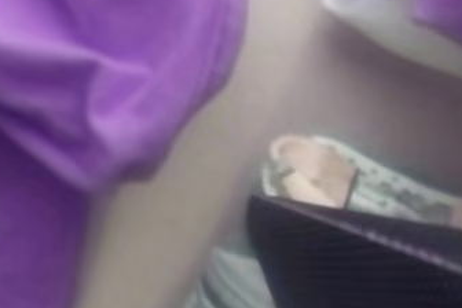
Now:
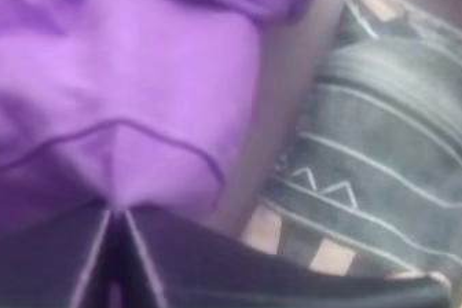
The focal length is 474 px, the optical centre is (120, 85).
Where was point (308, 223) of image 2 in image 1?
out of view
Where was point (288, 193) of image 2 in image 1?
out of view
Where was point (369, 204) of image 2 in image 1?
out of view
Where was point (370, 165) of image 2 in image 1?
out of view
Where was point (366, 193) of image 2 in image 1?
out of view
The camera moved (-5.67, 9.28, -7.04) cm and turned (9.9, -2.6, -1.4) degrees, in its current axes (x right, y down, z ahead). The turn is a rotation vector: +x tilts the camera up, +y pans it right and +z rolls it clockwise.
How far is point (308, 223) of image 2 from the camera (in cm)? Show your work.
In image 1: out of view, so can't triangulate
Depth by eye ≈ 17.2 cm
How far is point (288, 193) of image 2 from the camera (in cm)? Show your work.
In image 1: out of view, so can't triangulate
Depth by eye ≈ 18.3 cm
